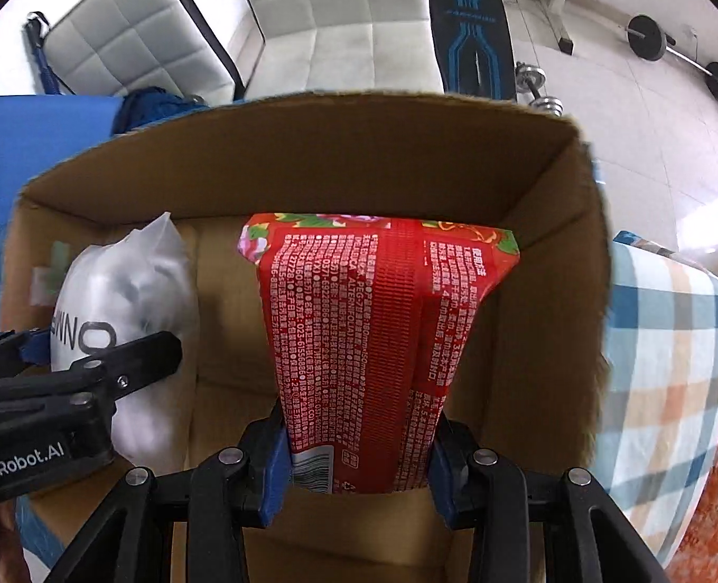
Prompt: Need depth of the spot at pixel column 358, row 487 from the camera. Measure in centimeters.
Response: 10 cm

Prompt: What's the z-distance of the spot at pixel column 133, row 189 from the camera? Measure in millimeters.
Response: 157 mm

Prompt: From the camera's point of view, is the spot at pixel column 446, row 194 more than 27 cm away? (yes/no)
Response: No

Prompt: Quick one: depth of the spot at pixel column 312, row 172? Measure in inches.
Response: 6 in

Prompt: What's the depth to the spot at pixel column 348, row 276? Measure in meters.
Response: 0.07 m

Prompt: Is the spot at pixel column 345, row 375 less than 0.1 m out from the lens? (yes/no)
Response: Yes

